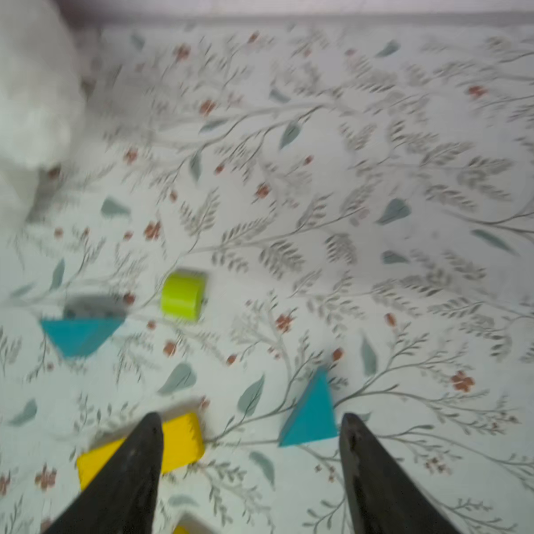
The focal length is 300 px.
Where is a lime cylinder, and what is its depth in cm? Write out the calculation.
Position in the image: (183, 296)
Edges: (162, 290), (202, 298)
Span in the image = sqrt((202 - 162)**2 + (298 - 290)**2) = 41 px
Real span ~ 3.4 cm
Depth = focal length * real span / span in the image = 300 * 3.4 / 41 = 24.9 cm
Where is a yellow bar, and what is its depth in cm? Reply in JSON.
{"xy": [184, 441], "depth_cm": 21.6}
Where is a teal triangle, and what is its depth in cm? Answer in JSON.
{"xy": [311, 413], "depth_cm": 20.3}
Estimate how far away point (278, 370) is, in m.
0.238
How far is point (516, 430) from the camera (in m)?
0.215
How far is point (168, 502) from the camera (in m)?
0.221
